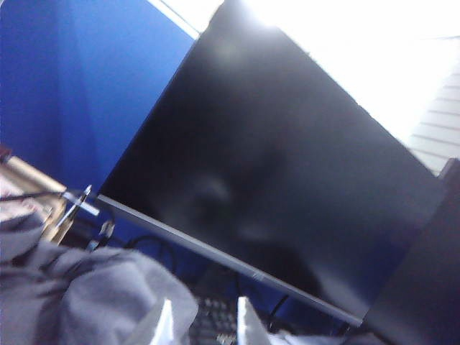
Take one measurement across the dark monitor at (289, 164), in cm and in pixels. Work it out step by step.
True span: about 35.3 cm
Edges: (226, 264), (340, 87)
Span in the image = sqrt((340 - 226)^2 + (264 - 87)^2) = 211 px
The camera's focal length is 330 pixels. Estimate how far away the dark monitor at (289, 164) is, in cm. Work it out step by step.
Depth = focal length * true span / span in the image = 330 * 35.3 / 211 = 55.2 cm
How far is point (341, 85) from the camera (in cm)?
54.5
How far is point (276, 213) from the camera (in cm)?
56.5
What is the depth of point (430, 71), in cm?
102.7
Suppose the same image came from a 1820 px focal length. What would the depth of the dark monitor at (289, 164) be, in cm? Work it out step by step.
Depth = focal length * true span / span in the image = 1820 * 35.3 / 211 = 304.5 cm
